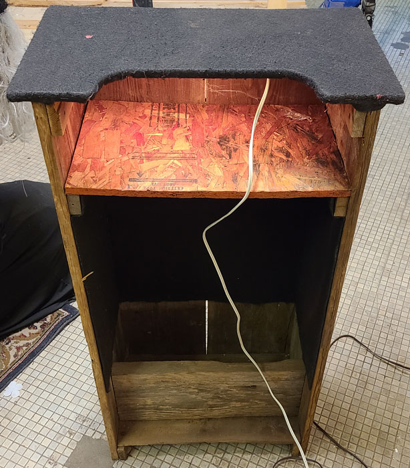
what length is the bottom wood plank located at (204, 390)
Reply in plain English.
It measures roughly 0.49 meters.
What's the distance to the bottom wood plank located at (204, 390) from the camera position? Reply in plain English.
Estimated at 2.02 meters.
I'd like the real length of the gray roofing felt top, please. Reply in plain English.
About 0.70 meters, I think.
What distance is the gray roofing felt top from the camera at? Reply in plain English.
About 1.48 meters from the camera.
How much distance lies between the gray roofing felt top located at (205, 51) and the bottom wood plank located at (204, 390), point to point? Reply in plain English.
~0.92 meters
